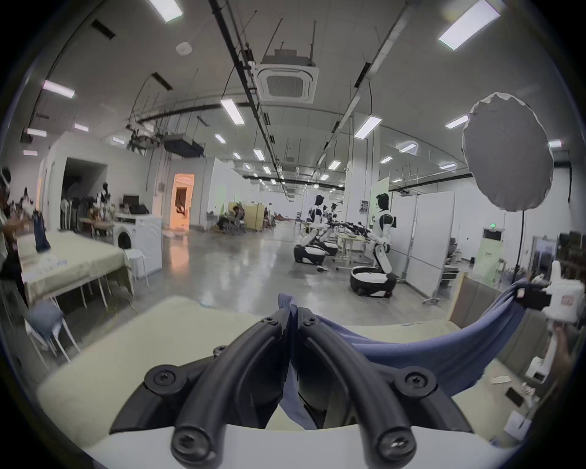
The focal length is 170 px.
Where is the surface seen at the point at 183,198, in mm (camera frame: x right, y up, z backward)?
(-4854, 1649, -6593)

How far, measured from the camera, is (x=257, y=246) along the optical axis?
5.147 meters

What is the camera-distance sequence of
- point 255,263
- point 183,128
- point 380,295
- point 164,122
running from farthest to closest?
point 183,128 → point 164,122 → point 255,263 → point 380,295

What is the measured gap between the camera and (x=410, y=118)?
444.9 centimetres

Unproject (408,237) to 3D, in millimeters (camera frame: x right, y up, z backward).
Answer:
(2370, -44, -3070)

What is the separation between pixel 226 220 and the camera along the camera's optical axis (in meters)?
6.584

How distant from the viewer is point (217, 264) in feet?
9.979

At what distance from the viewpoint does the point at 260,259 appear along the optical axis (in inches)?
152.62

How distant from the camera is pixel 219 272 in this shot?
2.662 metres

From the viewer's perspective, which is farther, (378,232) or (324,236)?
(324,236)

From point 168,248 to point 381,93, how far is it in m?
7.440

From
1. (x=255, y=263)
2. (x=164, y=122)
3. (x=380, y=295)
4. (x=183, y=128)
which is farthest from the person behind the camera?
(x=183, y=128)

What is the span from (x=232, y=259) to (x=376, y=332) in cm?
327.2

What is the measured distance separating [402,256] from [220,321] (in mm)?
3630

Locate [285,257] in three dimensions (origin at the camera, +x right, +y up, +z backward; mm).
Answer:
(-203, -546, -4331)

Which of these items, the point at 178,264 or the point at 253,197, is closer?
the point at 178,264

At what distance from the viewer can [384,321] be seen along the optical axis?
5.484 feet

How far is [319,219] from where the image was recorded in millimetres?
3756

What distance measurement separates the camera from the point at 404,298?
2.299 metres

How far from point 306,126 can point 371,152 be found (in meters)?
2.818

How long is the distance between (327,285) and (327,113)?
21.228 ft

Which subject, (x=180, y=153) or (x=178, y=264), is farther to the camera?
(x=180, y=153)

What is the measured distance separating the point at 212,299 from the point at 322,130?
24.425 ft
